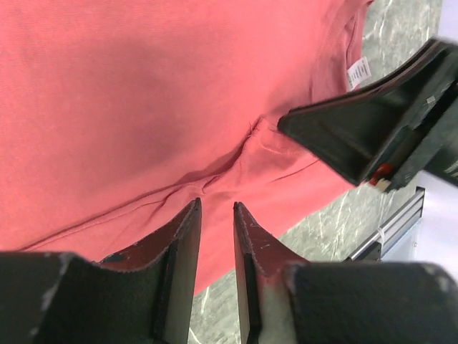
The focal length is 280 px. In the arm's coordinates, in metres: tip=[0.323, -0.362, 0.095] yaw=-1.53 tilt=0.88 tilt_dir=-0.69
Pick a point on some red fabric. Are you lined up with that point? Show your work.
Red fabric: pixel (142, 107)
Going straight down, the gripper lands at: (154, 174)
Offset right in the image ≈ -0.007 m
Offset up in the image ≈ 0.049 m
Image right, in the arm's axes = (cos(yaw), sin(yaw)) = (cos(-1.53), sin(-1.53)) = (0.041, -0.999)
Image up, in the arm's axes = (-sin(yaw), cos(yaw)) = (0.999, 0.041)
Move = offset right × image right + offset up × image up = -0.007 × (0.041, -0.999) + 0.049 × (0.999, 0.041) = (0.049, 0.009) m
New position = tip + move = (0.323, -0.362) + (0.049, 0.009) = (0.372, -0.353) m
Length of the move = √(0.049² + 0.009²) = 0.050 m
Lined up (within 0.02 m)? 0.050 ≥ 0.02, so no
